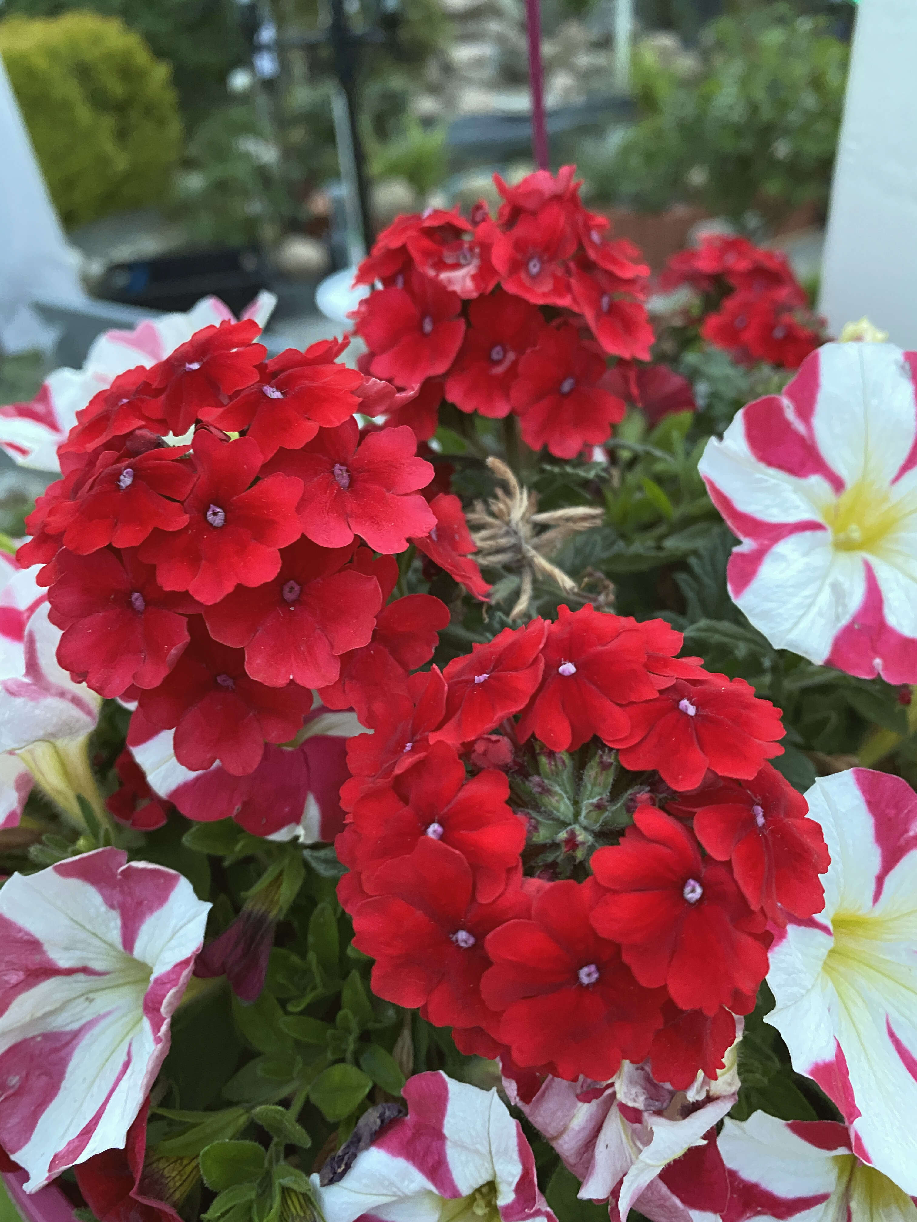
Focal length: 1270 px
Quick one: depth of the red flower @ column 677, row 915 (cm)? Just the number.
15.7
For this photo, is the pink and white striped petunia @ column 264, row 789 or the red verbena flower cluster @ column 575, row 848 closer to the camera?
red verbena flower cluster
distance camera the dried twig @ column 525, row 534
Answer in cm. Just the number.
22.0
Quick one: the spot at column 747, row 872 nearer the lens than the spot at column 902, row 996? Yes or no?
Yes
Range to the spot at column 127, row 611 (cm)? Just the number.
17.9
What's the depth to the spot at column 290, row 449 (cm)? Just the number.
18.2
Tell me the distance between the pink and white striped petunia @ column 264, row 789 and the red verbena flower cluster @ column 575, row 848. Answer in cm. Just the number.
5.4
